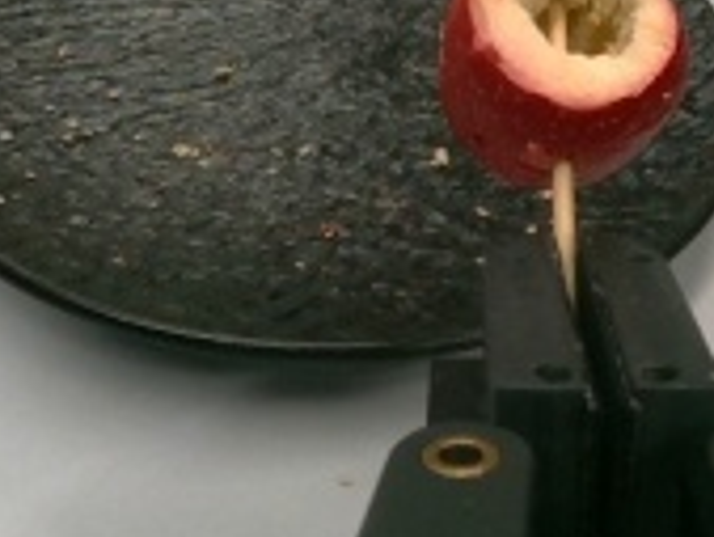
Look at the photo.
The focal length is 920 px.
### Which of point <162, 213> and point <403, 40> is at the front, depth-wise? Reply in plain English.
In this photo, of point <162, 213> and point <403, 40>, the one closer to the camera is point <162, 213>.

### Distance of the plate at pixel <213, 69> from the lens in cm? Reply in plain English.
From the viewpoint of this photo, the plate at pixel <213, 69> is 23.9 cm away.

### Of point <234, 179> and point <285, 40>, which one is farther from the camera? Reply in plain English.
Of the two, point <285, 40> and point <234, 179>, the farther is point <285, 40>.

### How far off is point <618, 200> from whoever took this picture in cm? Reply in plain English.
The image puts point <618, 200> at a depth of 20.2 cm.

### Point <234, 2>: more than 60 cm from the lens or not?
no

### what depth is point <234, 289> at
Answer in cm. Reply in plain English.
Judging by eye, point <234, 289> is 18.0 cm from the camera.

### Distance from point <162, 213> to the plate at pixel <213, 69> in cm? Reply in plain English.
The straight-line distance between the plate at pixel <213, 69> and point <162, 213> is 5.5 cm.

